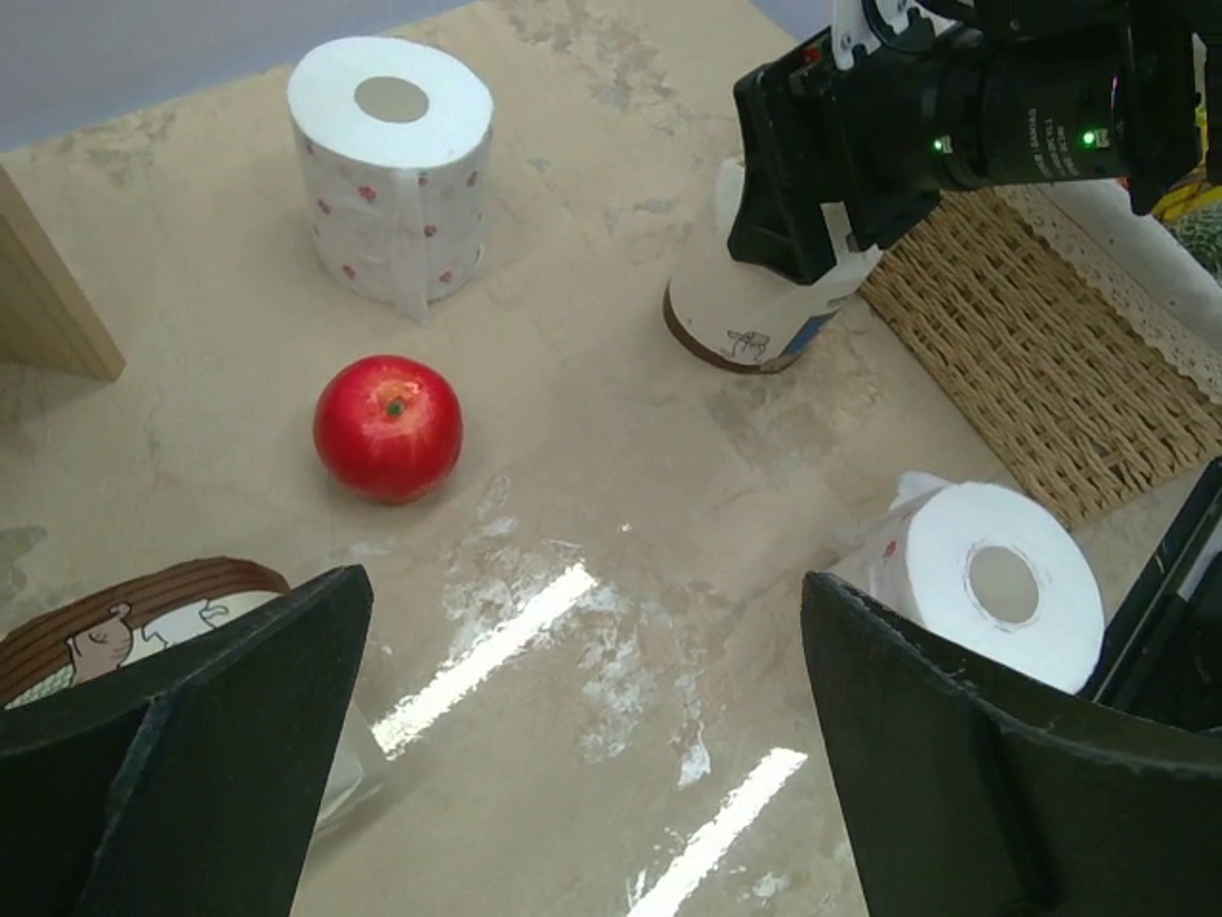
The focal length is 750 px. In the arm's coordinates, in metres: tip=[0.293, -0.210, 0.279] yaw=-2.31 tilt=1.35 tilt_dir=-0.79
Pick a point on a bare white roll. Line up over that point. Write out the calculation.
Bare white roll: pixel (974, 562)
Spot straight below the gripper: (496, 760)
Error right in the picture ≈ 0.219 m
Error up in the picture ≈ 0.082 m
Picture right, in the arm's axes = (cos(yaw), sin(yaw)) = (cos(-2.31), sin(-2.31)) = (-0.674, -0.739)
Picture up, in the arm's axes = (-sin(yaw), cos(yaw)) = (0.739, -0.674)
Move = error right * picture right + error up * picture up = 0.219 * (-0.674, -0.739) + 0.082 * (0.739, -0.674) = (-0.087, -0.217) m
Target = tip + move = (0.293, -0.210) + (-0.087, -0.217) = (0.206, -0.427) m
Length of the move = sqrt((-0.087)^2 + (-0.217)^2) = 0.234 m
Already lined up (within 0.02 m)? 0.234 >= 0.02, so no
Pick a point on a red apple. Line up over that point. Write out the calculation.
Red apple: pixel (388, 415)
Spot straight below the gripper: (496, 760)
Error right in the picture ≈ -0.069 m
Error up in the picture ≈ 0.150 m
Picture right, in the arm's axes = (cos(yaw), sin(yaw)) = (cos(-2.31), sin(-2.31)) = (-0.674, -0.739)
Picture up, in the arm's axes = (-sin(yaw), cos(yaw)) = (0.739, -0.674)
Move = error right * picture right + error up * picture up = -0.069 * (-0.674, -0.739) + 0.150 * (0.739, -0.674) = (0.157, -0.050) m
Target = tip + move = (0.293, -0.210) + (0.157, -0.050) = (0.450, -0.260) m
Length of the move = sqrt(0.157^2 + (-0.050)^2) = 0.165 m
Already lined up (within 0.02 m)? 0.165 >= 0.02, so no
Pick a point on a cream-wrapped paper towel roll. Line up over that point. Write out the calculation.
Cream-wrapped paper towel roll: pixel (392, 115)
Spot straight below the gripper: (496, 760)
Error right in the picture ≈ -0.089 m
Error up in the picture ≈ 0.321 m
Picture right, in the arm's axes = (cos(yaw), sin(yaw)) = (cos(-2.31), sin(-2.31)) = (-0.674, -0.739)
Picture up, in the arm's axes = (-sin(yaw), cos(yaw)) = (0.739, -0.674)
Move = error right * picture right + error up * picture up = -0.089 * (-0.674, -0.739) + 0.321 * (0.739, -0.674) = (0.297, -0.151) m
Target = tip + move = (0.293, -0.210) + (0.297, -0.151) = (0.590, -0.361) m
Length of the move = sqrt(0.297^2 + (-0.151)^2) = 0.333 m
Already lined up (within 0.02 m)? 0.333 >= 0.02, so no
